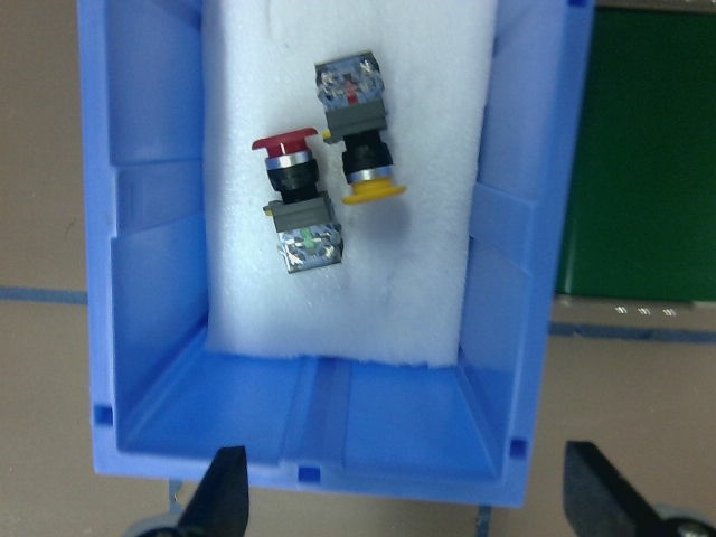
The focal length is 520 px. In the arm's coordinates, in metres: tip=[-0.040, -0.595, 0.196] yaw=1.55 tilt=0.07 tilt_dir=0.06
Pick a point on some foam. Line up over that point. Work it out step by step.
Foam: at (386, 304)
Spot straight below the gripper: (380, 311)
Gap right in the picture ≈ 0.004 m
Gap up in the picture ≈ 0.004 m
Picture right, in the arm's axes = (cos(yaw), sin(yaw)) = (cos(1.55), sin(1.55)) = (0.021, 1.000)
Picture up, in the arm's axes = (-sin(yaw), cos(yaw)) = (-1.000, 0.021)
Move = gap right × picture right + gap up × picture up = 0.004 × (0.021, 1.000) + 0.004 × (-1.000, 0.021) = (-0.004, 0.004) m
Target = tip + move = (-0.040, -0.595) + (-0.004, 0.004) = (-0.044, -0.591) m
Length of the move = √((-0.004)² + 0.004²) = 0.006 m
Already lined up (within 0.02 m)? 0.006 < 0.02, so yes
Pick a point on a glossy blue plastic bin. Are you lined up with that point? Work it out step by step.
Glossy blue plastic bin: at (321, 424)
Spot straight below the gripper: (380, 311)
Gap right in the picture ≈ -0.034 m
Gap up in the picture ≈ -0.044 m
Picture right, in the arm's axes = (cos(yaw), sin(yaw)) = (cos(1.55), sin(1.55)) = (0.021, 1.000)
Picture up, in the arm's axes = (-sin(yaw), cos(yaw)) = (-1.000, 0.021)
Move = gap right × picture right + gap up × picture up = -0.034 × (0.021, 1.000) + (-0.044) × (-1.000, 0.021) = (0.043, -0.035) m
Target = tip + move = (-0.040, -0.595) + (0.043, -0.035) = (0.003, -0.630) m
Length of the move = √(0.043² + (-0.035)²) = 0.055 m
Lined up (within 0.02 m)? 0.055 ≥ 0.02, so no
